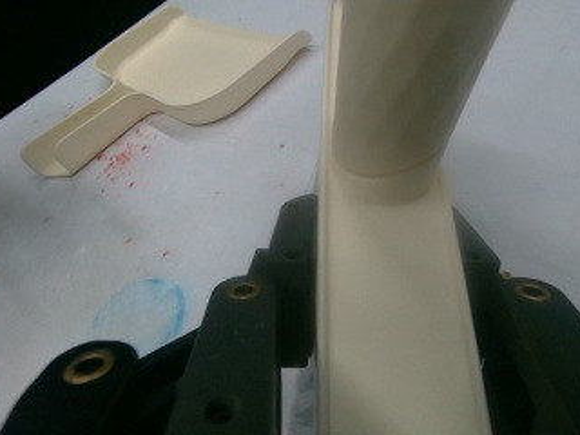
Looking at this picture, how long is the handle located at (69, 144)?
~86 mm

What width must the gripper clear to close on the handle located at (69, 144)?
~31 mm

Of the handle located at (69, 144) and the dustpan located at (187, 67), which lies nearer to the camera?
the handle

